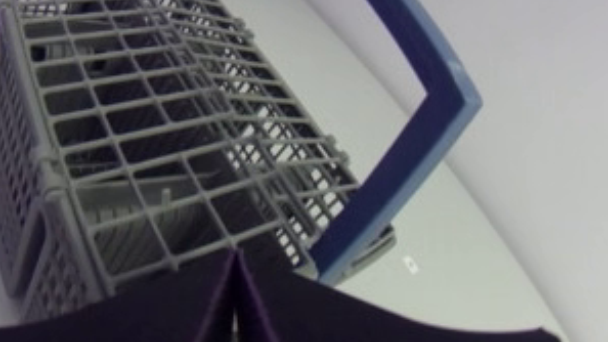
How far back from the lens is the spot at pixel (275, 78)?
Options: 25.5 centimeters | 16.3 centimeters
25.5 centimeters
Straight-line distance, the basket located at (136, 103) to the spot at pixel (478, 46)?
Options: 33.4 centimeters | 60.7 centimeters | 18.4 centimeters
60.7 centimeters
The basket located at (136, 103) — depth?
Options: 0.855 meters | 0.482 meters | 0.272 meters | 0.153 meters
0.153 meters
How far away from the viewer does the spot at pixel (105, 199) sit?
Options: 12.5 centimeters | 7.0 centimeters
12.5 centimeters
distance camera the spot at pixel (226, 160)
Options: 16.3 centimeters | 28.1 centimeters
16.3 centimeters
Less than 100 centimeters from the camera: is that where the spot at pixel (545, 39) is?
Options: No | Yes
Yes
